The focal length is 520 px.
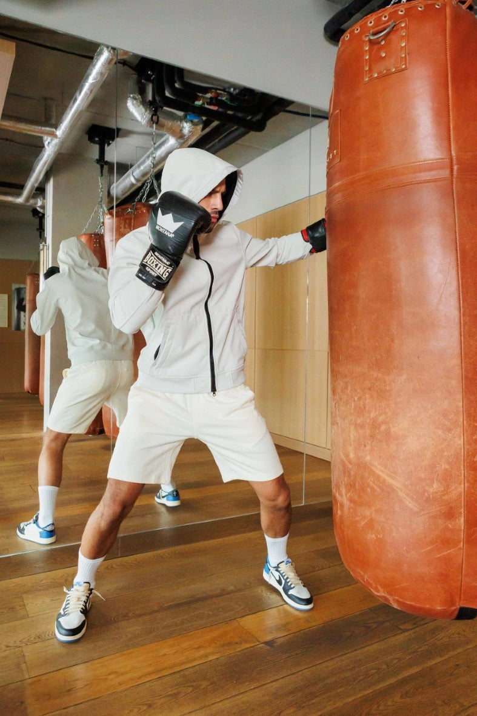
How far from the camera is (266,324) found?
3.01m

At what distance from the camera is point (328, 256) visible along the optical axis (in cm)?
113

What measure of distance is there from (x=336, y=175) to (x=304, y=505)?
7.82ft

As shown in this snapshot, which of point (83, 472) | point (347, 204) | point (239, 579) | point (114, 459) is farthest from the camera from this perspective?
point (83, 472)

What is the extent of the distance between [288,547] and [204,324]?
1.23 metres

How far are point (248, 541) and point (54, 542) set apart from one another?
2.94ft

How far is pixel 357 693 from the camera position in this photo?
1.40 meters

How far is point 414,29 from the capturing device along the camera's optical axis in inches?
36.3

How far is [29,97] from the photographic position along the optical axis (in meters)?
2.34

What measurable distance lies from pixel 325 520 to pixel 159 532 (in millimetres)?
887

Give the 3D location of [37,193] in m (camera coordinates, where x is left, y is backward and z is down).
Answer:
(0.93, -2.39, -0.76)

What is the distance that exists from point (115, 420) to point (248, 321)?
0.98 m

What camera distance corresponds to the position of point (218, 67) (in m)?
2.64

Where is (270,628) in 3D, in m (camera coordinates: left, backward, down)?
(-0.10, -1.72, 0.90)

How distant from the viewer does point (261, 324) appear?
9.84 feet

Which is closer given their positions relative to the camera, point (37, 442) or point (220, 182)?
point (220, 182)

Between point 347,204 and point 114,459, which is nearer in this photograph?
point 347,204

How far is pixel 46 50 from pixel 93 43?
0.69ft

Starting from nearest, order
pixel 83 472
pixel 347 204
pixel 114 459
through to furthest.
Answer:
1. pixel 347 204
2. pixel 114 459
3. pixel 83 472

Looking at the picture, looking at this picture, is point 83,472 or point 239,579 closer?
point 239,579

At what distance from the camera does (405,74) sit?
92 cm

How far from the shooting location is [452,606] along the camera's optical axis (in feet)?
2.98

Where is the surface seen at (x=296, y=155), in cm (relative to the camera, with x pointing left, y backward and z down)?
(-35, -307, -121)
